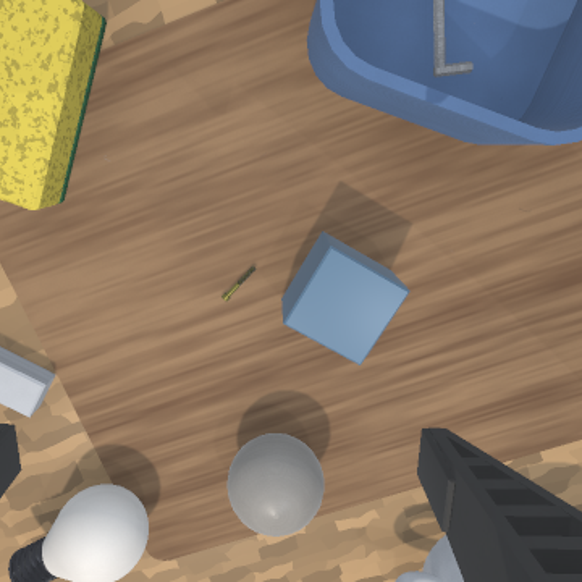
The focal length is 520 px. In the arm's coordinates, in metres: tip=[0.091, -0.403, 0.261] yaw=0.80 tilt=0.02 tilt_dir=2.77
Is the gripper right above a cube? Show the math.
Cube: pixel (341, 298)
Going straight down, the gripper lands at: (252, 256)
Gap right in the image: about 0.045 m
Gap up in the image: about -0.011 m
Image right, in the arm's axes = (cos(yaw), sin(yaw)) = (cos(0.80), sin(0.80)) = (0.697, 0.717)
Image up, in the arm's axes = (-sin(yaw), cos(yaw)) = (-0.717, 0.697)
Move = gap right * image right + gap up * image up = 0.045 * (0.697, 0.717) + (-0.011) * (-0.717, 0.697) = (0.039, 0.025) m
Goal = tip + move = (0.091, -0.403) + (0.039, 0.025) = (0.130, -0.378) m
Distance to move = sqrt(0.039^2 + 0.025^2) = 0.046 m
Lined up (within 0.02 m)? 0.046 >= 0.02, so no
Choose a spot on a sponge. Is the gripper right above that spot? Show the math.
Sponge: pixel (5, 96)
Going straight down, the gripper lands at: (252, 256)
Gap right in the image: about -0.114 m
Gap up in the image: about 0.083 m
Image right, in the arm's axes = (cos(yaw), sin(yaw)) = (cos(0.80), sin(0.80)) = (0.697, 0.717)
Image up, in the arm's axes = (-sin(yaw), cos(yaw)) = (-0.717, 0.697)
Move = gap right * image right + gap up * image up = -0.114 * (0.697, 0.717) + 0.083 * (-0.717, 0.697) = (-0.139, -0.024) m
Goal = tip + move = (0.091, -0.403) + (-0.139, -0.024) = (-0.048, -0.427) m
Distance to move = sqrt((-0.139)^2 + (-0.024)^2) = 0.141 m
Lined up (within 0.02 m)? 0.141 >= 0.02, so no
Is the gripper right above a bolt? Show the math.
Bolt: pixel (244, 277)
Going straight down, the gripper lands at: (252, 256)
Gap right in the image: about -0.004 m
Gap up in the image: about -0.011 m
Image right, in the arm's axes = (cos(yaw), sin(yaw)) = (cos(0.80), sin(0.80)) = (0.697, 0.717)
Image up, in the arm's axes = (-sin(yaw), cos(yaw)) = (-0.717, 0.697)
Move = gap right * image right + gap up * image up = -0.004 * (0.697, 0.717) + (-0.011) * (-0.717, 0.697) = (0.005, -0.011) m
Goal = tip + move = (0.091, -0.403) + (0.005, -0.011) = (0.096, -0.414) m
Distance to move = sqrt(0.005^2 + (-0.011)^2) = 0.012 m
Lined up (within 0.02 m)? 0.012 < 0.02, so yes
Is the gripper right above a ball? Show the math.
Ball: pixel (275, 484)
Going straight down, the gripper lands at: (252, 256)
Gap right in the image: about 0.015 m
Gap up in the image: about -0.113 m
Image right, in the arm's axes = (cos(yaw), sin(yaw)) = (cos(0.80), sin(0.80)) = (0.697, 0.717)
Image up, in the arm's axes = (-sin(yaw), cos(yaw)) = (-0.717, 0.697)
Move = gap right * image right + gap up * image up = 0.015 * (0.697, 0.717) + (-0.113) * (-0.717, 0.697) = (0.091, -0.068) m
Goal = tip + move = (0.091, -0.403) + (0.091, -0.068) = (0.182, -0.471) m
Distance to move = sqrt(0.091^2 + (-0.068)^2) = 0.114 m
Lined up (within 0.02 m)? 0.114 >= 0.02, so no
